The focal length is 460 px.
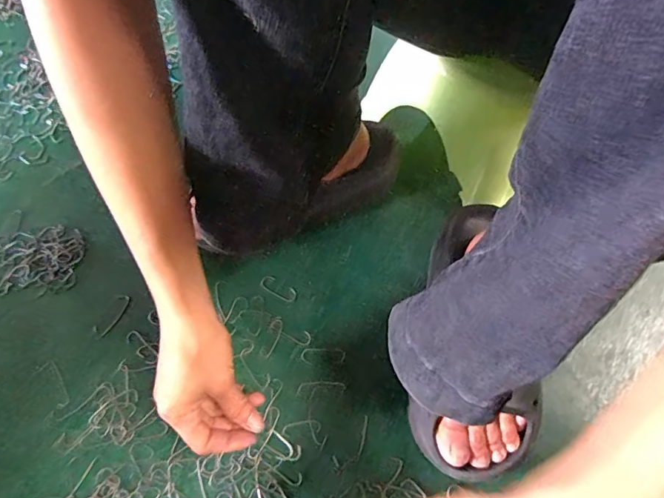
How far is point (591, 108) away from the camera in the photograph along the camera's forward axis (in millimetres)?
169

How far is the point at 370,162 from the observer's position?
52.1 cm

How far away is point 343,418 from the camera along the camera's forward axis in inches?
16.77

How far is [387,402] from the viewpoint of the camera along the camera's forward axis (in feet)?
1.427

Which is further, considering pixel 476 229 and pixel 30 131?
pixel 30 131

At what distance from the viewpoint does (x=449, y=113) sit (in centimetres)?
46.5

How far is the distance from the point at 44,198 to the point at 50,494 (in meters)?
0.332

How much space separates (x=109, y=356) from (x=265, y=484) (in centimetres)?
19.8

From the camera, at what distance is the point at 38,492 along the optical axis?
37.9cm

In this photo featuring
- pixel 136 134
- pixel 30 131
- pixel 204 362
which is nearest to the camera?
pixel 136 134

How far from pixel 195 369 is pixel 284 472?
151mm

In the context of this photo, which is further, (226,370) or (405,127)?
(405,127)

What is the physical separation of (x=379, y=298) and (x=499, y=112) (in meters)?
0.206

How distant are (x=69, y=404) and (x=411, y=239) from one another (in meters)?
0.382

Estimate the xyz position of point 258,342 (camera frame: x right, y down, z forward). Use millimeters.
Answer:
(-74, 93, 453)

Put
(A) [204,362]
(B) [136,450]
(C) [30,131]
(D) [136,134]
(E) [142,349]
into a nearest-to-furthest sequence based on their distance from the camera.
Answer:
(D) [136,134], (A) [204,362], (B) [136,450], (E) [142,349], (C) [30,131]

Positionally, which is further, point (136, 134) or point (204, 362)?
point (204, 362)

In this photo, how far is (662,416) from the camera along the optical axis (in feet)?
0.611

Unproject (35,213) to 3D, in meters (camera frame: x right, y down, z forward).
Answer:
(-0.350, -0.042, 0.522)

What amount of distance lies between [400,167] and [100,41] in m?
0.338

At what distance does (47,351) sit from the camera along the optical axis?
0.441 metres

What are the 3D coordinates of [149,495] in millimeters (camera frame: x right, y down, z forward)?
(-158, 214, 382)

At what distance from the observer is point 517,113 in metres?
0.421
